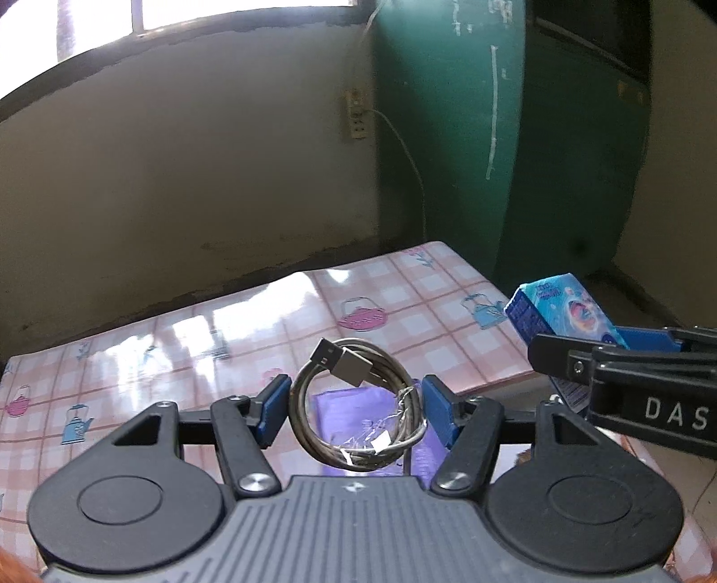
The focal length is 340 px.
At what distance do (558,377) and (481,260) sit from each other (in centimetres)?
69.9

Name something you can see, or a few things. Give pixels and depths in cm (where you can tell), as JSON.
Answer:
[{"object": "hanging wire", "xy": [407, 152]}, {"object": "green door", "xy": [538, 135], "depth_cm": 54.8}, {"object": "coiled grey USB cable", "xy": [359, 404]}]

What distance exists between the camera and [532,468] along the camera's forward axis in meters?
0.060

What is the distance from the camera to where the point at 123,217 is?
31.57 inches

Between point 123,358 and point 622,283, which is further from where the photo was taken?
point 622,283

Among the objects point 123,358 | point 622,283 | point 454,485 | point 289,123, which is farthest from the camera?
point 622,283

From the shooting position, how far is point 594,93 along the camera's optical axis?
53.0 centimetres

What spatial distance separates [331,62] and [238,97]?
30.6cm

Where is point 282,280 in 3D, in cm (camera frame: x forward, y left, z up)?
(51.3, 11.8, 3.9)

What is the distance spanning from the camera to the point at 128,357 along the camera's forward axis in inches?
15.39

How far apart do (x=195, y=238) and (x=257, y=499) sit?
3.510 feet

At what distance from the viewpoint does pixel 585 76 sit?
0.491m

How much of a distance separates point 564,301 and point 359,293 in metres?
0.355

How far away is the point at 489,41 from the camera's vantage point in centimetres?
47.7

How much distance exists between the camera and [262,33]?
69.1cm

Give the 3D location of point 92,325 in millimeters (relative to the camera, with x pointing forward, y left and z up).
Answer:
(909, 949, -73)

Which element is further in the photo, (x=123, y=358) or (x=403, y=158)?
(x=403, y=158)

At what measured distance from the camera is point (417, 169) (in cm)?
89.9
